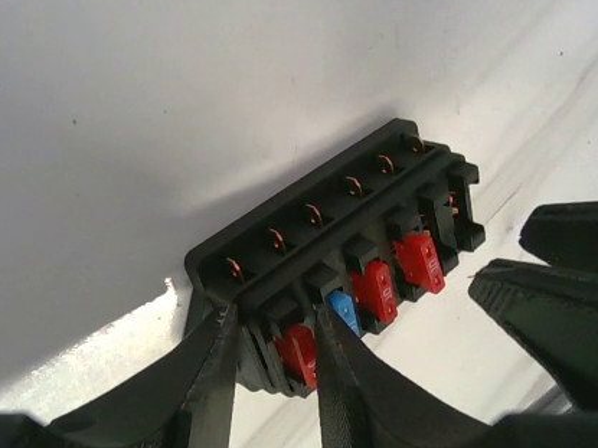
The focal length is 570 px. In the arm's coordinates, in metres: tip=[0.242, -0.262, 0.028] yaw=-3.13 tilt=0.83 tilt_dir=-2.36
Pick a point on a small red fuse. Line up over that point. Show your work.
Small red fuse: pixel (296, 349)
Where the gripper would land: (251, 312)
Error right in the image ≈ 0.002 m
Error up in the image ≈ -0.005 m
Image right, in the arm's axes = (cos(yaw), sin(yaw)) = (cos(-3.13), sin(-3.13)) = (-1.000, -0.012)
Image up, in the arm's axes = (-sin(yaw), cos(yaw)) = (0.012, -1.000)
Move = error right * image right + error up * image up = 0.002 * (-1.000, -0.012) + (-0.005) * (0.012, -1.000) = (-0.002, 0.005) m
Target = tip + move = (0.242, -0.262) + (-0.002, 0.005) = (0.240, -0.257) m
Length of the move = sqrt((-0.002)^2 + 0.005^2) = 0.005 m
Lined up already (within 0.02 m)? 0.005 < 0.02, so yes
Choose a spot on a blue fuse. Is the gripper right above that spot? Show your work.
Blue fuse: pixel (337, 298)
Where the gripper would land: (251, 312)
Error right in the image ≈ 0.017 m
Error up in the image ≈ 0.004 m
Image right, in the arm's axes = (cos(yaw), sin(yaw)) = (cos(-3.13), sin(-3.13)) = (-1.000, -0.012)
Image up, in the arm's axes = (-sin(yaw), cos(yaw)) = (0.012, -1.000)
Move = error right * image right + error up * image up = 0.017 * (-1.000, -0.012) + 0.004 * (0.012, -1.000) = (-0.017, -0.004) m
Target = tip + move = (0.242, -0.262) + (-0.017, -0.004) = (0.225, -0.266) m
Length of the move = sqrt((-0.017)^2 + (-0.004)^2) = 0.017 m
Lined up (within 0.02 m)? 0.017 < 0.02, so yes
